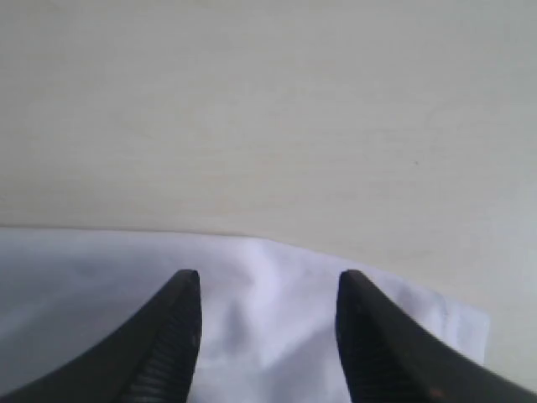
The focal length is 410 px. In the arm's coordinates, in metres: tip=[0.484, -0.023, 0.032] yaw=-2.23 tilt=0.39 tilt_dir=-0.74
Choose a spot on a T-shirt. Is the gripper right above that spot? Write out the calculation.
T-shirt: at (268, 328)
Where the gripper would land: (258, 265)
Offset right in the image ~ 0.005 m
Offset up in the image ~ -0.026 m
Image right, in the arm's axes = (cos(yaw), sin(yaw)) = (cos(-2.23), sin(-2.23)) = (-0.612, -0.790)
Image up, in the arm's axes = (-sin(yaw), cos(yaw)) = (0.790, -0.612)
Move = offset right * image right + offset up * image up = 0.005 * (-0.612, -0.790) + (-0.026) * (0.790, -0.612) = (-0.024, 0.012) m
Target = tip + move = (0.484, -0.023) + (-0.024, 0.012) = (0.460, -0.011) m
Distance to move = sqrt((-0.024)**2 + 0.012**2) = 0.027 m
Lined up (within 0.02 m)? 0.027 >= 0.02, so no
